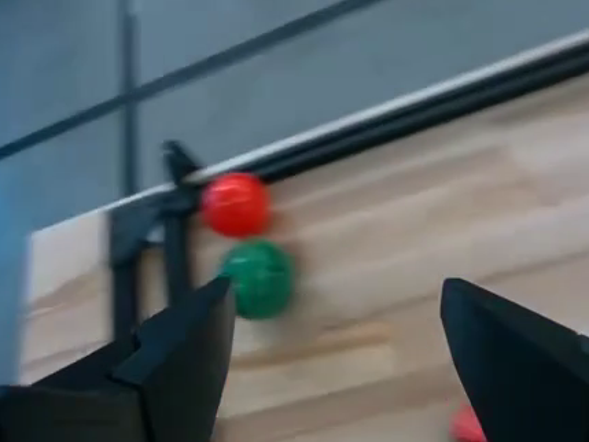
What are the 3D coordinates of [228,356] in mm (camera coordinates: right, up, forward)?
(-15, -30, 98)

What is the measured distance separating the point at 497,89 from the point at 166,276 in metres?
0.32

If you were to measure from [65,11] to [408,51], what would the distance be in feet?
5.93

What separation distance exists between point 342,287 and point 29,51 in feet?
8.20

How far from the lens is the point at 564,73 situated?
350mm

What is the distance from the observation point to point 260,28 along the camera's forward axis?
1761 millimetres

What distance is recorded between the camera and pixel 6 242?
1.77 metres

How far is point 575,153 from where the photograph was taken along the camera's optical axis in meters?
0.33

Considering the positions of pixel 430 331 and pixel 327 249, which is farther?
pixel 327 249

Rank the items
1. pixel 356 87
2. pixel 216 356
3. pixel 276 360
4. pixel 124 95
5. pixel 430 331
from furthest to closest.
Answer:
1. pixel 124 95
2. pixel 356 87
3. pixel 276 360
4. pixel 430 331
5. pixel 216 356

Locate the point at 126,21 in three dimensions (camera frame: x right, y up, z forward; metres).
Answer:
(-0.781, 0.931, 2.061)

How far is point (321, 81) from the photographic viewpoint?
61.67 inches

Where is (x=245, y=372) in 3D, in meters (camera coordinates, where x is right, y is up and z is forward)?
(-0.039, -0.120, 0.352)

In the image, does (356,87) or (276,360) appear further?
(356,87)

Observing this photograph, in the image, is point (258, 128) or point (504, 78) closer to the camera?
point (504, 78)

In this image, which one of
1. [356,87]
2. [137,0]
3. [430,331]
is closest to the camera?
[430,331]

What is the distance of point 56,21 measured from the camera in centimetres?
225.6

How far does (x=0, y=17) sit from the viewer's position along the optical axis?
95.82 inches

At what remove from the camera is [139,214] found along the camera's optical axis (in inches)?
16.40

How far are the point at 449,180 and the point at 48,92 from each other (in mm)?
2185

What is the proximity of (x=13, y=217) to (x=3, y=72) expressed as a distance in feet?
3.00

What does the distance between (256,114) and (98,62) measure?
0.92 metres

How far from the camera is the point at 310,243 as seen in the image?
375 mm
